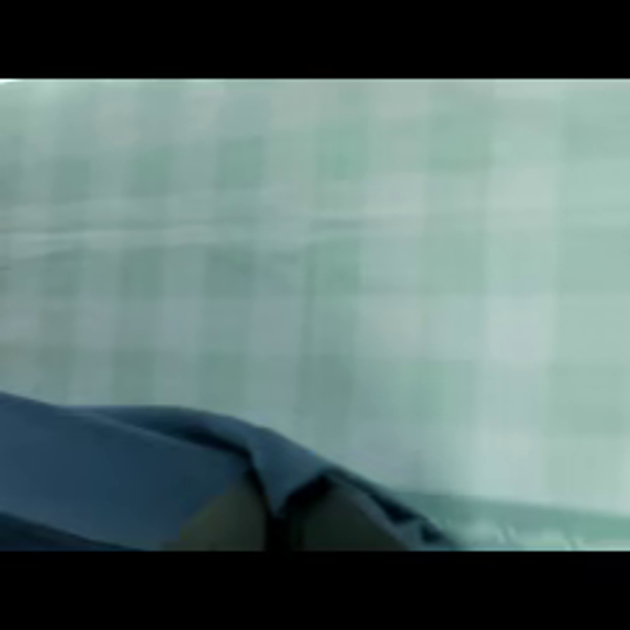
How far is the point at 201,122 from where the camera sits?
0.489m

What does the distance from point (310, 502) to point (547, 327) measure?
0.268m

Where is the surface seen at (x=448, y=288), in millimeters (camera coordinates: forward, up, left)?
(401, 38, -109)

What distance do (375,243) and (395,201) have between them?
0.030 meters

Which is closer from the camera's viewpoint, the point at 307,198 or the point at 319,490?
the point at 319,490

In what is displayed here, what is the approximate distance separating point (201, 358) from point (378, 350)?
0.132 meters

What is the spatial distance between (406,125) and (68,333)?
0.303 metres

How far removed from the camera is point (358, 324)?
1.385 ft

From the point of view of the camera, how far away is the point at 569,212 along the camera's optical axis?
376 mm

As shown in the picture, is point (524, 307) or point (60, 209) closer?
point (524, 307)

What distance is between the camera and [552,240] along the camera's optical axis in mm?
378

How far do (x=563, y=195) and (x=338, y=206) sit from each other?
5.47 inches

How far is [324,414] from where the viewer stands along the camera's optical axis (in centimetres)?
42.5

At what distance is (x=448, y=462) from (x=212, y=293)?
0.203m

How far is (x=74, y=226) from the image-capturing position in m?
0.530

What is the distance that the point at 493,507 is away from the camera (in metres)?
0.376

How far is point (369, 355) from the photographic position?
416mm

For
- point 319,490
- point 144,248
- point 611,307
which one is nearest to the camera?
point 319,490

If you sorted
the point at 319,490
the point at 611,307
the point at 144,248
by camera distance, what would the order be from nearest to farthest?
the point at 319,490 → the point at 611,307 → the point at 144,248

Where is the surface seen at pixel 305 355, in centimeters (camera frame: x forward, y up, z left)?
(43.6, -0.4, -2.1)

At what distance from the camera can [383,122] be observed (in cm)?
43.1

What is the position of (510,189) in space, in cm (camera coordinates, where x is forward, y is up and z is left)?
(39.2, 9.7, -14.4)
